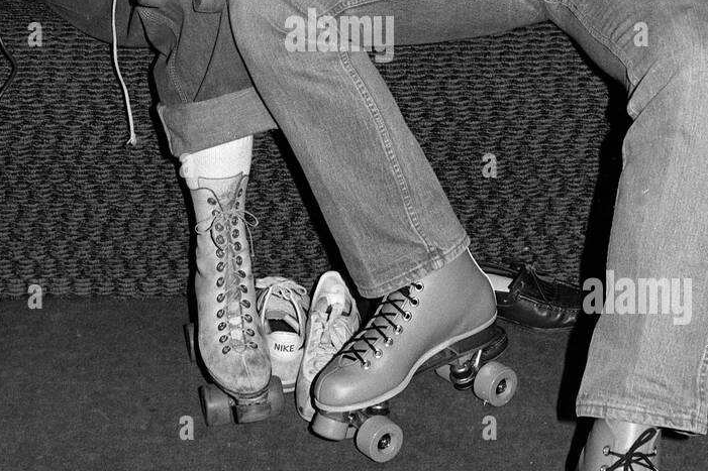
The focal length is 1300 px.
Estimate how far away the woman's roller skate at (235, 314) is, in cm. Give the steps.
Edge pixels: (207, 182), (248, 422)
Actual span ~ 30.8 cm
Apparent span = sqrt((248 - 207)**2 + (422 - 182)**2) = 243 px
Depth = focal length * actual span / apparent span = 1300 * 30.8 / 243 = 164.8 cm
